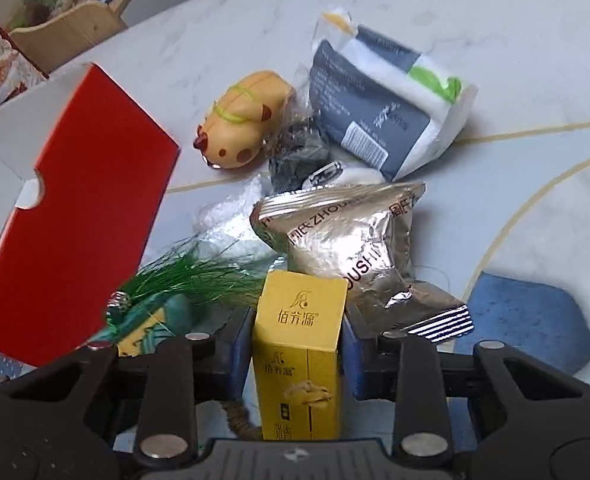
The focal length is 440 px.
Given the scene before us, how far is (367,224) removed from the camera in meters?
0.20

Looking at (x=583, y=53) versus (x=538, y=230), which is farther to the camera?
(x=583, y=53)

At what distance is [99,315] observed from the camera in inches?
11.01

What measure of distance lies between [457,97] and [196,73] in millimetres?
287

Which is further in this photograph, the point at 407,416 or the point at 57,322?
the point at 57,322

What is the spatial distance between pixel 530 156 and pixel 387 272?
114 mm

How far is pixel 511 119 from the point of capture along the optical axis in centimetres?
23.7

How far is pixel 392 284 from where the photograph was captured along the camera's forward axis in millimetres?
188

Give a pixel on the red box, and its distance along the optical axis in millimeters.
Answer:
(61, 229), 255 millimeters

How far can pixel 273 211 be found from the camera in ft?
0.73

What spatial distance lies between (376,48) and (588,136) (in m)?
0.13

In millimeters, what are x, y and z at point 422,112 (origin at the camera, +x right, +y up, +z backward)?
(66, 65, -218)

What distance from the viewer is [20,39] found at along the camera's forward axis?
586 mm

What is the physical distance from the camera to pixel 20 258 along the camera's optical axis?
0.23 m

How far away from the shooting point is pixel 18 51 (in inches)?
20.43

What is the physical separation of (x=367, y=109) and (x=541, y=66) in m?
0.12

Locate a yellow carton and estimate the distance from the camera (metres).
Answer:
[299, 359], 0.118 metres

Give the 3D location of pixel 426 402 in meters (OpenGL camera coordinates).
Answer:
(0.022, -0.028, -0.069)

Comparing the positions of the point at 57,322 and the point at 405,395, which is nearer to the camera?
the point at 405,395
